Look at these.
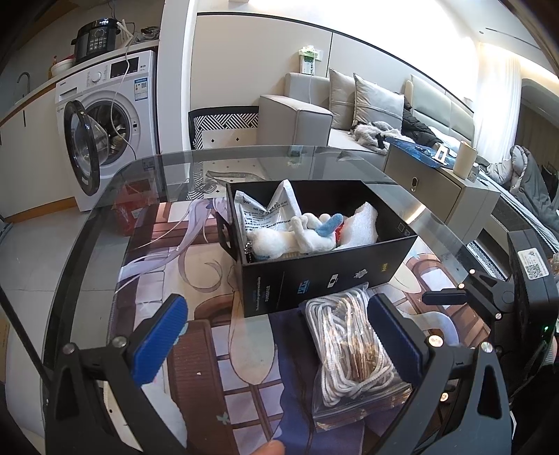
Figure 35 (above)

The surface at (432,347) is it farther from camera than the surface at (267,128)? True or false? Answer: False.
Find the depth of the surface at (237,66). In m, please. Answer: 1.160 metres.
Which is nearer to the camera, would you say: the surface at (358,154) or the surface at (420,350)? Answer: The surface at (420,350).
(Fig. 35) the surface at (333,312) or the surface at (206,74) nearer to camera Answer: The surface at (333,312).
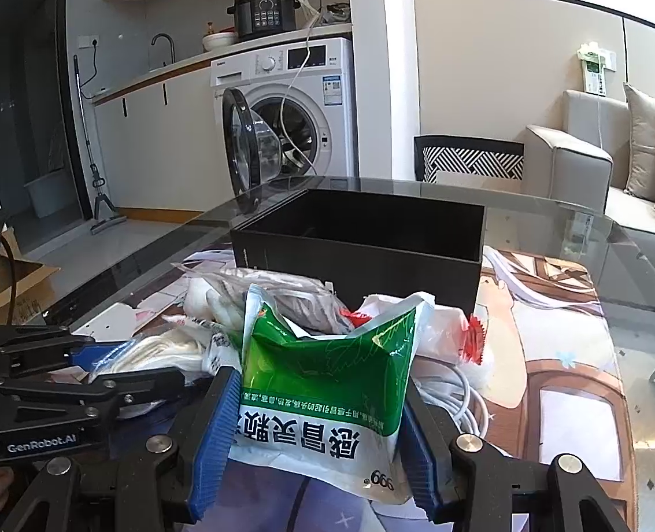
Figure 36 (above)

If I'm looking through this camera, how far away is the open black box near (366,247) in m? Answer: 0.217 metres.
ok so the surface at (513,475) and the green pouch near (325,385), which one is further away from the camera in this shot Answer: The green pouch near (325,385).
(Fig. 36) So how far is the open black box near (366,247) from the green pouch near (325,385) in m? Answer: 0.125 metres.
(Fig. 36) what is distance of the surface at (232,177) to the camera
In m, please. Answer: 1.398 metres.
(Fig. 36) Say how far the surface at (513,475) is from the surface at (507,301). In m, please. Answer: 0.244 metres.
